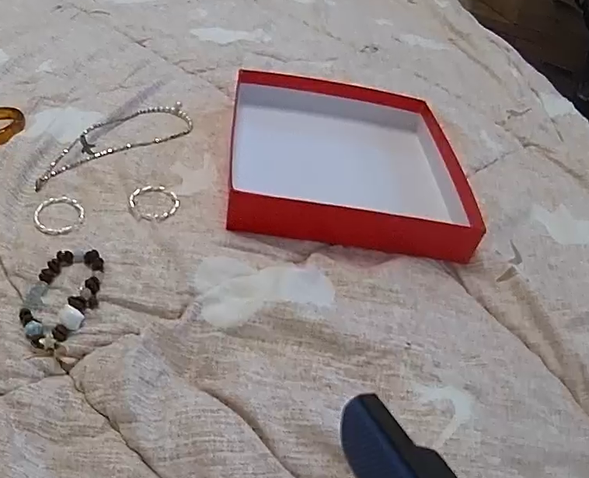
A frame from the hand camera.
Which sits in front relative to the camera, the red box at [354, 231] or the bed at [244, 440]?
the bed
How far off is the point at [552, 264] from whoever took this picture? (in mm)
387 mm
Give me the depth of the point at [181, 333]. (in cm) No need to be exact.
28 cm
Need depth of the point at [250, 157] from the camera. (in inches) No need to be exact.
17 in
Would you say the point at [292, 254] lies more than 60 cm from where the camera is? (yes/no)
no
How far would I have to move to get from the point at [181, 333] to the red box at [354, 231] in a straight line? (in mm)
147 mm
